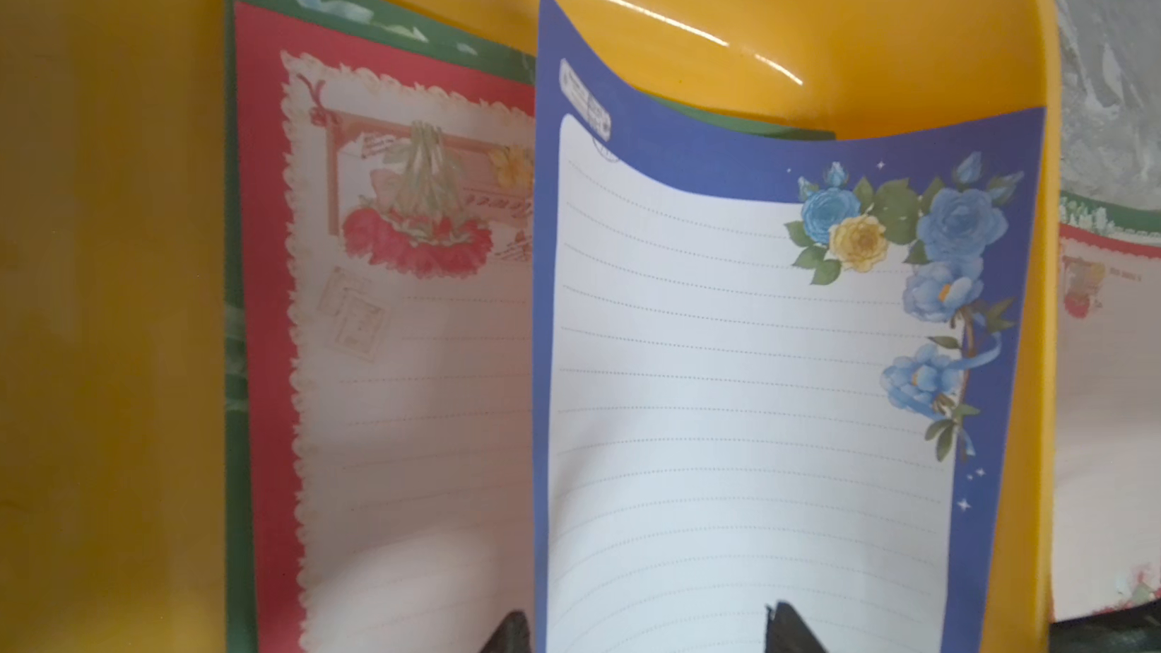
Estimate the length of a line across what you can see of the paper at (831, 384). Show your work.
Real size ≈ 12.3 cm
Edges: (535, 381), (1010, 387)
Size in pixels = √((1010 - 535)² + (387 - 381)²) = 475 px
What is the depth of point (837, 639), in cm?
14.4
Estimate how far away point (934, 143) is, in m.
0.129
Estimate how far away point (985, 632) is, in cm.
13.0
